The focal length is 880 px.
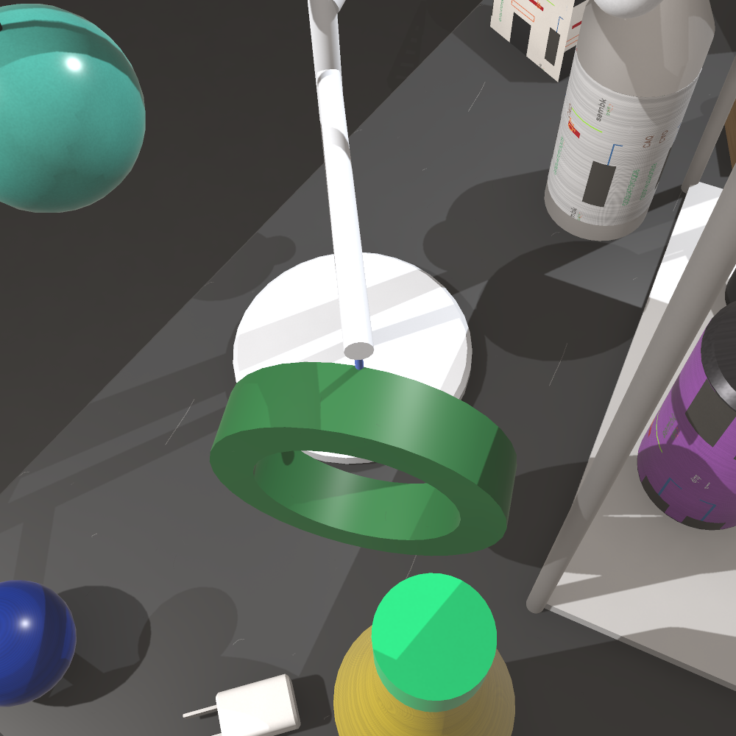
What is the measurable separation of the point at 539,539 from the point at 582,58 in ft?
0.82

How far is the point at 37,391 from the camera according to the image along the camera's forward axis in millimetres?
1423

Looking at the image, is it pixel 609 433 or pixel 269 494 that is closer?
pixel 609 433

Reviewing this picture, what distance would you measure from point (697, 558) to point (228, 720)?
242 mm

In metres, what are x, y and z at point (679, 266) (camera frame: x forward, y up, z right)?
(0.533, 0.061, 0.188)

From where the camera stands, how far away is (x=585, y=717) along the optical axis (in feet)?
1.37

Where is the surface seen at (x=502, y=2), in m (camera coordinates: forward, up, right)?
(0.627, 0.259, 0.095)

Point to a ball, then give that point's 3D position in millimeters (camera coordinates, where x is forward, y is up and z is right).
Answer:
[64,110], at (267, 78, -92)

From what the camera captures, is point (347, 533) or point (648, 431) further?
point (648, 431)

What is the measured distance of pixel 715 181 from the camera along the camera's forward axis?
0.58m

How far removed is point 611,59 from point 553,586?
259mm

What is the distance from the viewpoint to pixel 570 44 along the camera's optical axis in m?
0.60

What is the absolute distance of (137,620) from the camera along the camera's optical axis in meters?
0.45

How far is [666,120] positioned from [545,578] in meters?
0.25

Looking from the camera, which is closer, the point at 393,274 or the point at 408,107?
the point at 393,274

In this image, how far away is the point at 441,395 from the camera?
282 millimetres

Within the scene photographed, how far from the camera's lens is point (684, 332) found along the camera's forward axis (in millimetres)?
211

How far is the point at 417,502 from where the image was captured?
1.146ft
